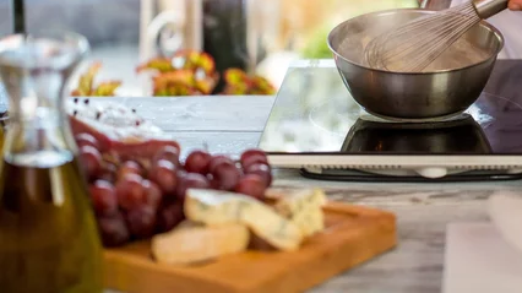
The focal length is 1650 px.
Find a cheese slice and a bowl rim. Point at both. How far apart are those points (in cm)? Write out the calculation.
Cheese slice: pixel (243, 215), depth ≈ 131.0 cm
Bowl rim: pixel (411, 72), depth ≈ 154.4 cm
Gap in the image plane ≈ 17.7 cm
Depth gap = 154.4 - 131.0 = 23.4 cm
Distance = √(gap in the image plane² + depth gap²) = √(17.7² + 23.4²) = 29.3 cm
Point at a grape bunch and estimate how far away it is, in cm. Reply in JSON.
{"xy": [161, 185], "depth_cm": 135.1}
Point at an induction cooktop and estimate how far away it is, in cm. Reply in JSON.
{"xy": [418, 146], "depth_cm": 152.7}
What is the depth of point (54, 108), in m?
1.236
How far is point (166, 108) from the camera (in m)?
1.780
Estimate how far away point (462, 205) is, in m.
1.481
